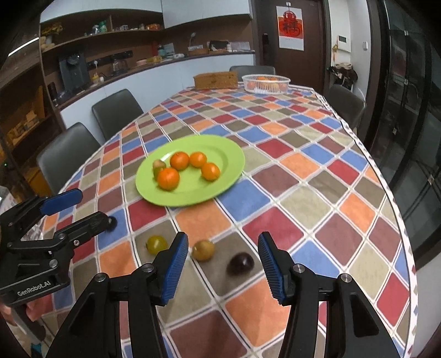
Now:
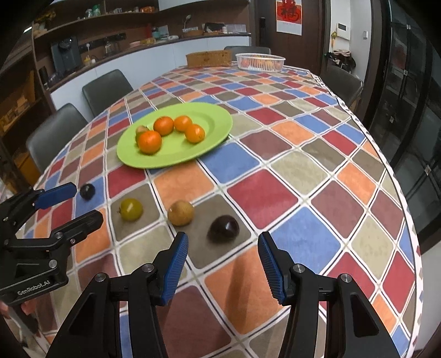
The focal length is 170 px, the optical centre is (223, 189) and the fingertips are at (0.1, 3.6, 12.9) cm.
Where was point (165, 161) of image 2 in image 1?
[185, 199]
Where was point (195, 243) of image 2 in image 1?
[217, 275]
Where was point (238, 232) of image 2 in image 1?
[253, 266]
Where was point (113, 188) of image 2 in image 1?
[135, 221]
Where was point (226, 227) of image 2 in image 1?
[243, 263]
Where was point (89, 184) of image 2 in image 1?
[112, 217]
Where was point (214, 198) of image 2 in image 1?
[231, 235]
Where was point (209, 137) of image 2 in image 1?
[224, 175]
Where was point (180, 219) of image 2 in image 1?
[204, 256]
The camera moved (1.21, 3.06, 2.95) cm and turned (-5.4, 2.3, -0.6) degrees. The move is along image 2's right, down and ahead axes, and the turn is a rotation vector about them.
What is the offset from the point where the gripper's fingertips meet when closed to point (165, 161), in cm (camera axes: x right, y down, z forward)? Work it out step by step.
In image 1: (185, 199)
Lens distortion: too large to triangulate
Depth by eye: about 22.3 cm
Right of the camera: about -8.0 cm
Down from the camera: about -3.9 cm
From the fingertips = (right, down, depth) - fingertips = (-8.0, -3.9, 22.3) - (0.1, 3.6, 12.9) = (-8.1, -7.5, 9.4) cm
Would the fingertips close on that exact spot? no
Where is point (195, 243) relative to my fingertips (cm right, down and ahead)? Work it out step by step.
In image 1: (217, 275)
Lens distortion: small
Without the rotation = (217, 275) rotated by (5.4, -2.3, 0.6) degrees = (210, 256)
Shift in x = 210 - 195 = 15 px
Pixels from centre = 210 - 223 = -13 px
Depth = (focal length * move right - pixels from centre * move ahead) / shift = (170 * 1.21 - (-13) * 2.95) / 15 = (205.7 - (-38.35)) / 15 = 244.05 / 15 = 16.3 cm
Right of the camera: about -2.7 cm
Down from the camera: about 5.4 cm
From the fingertips = (right, down, depth) - fingertips = (-2.7, 5.4, 16.3) - (0.1, 3.6, 12.9) = (-2.8, 1.8, 3.4) cm
Would the fingertips close on that exact spot? no
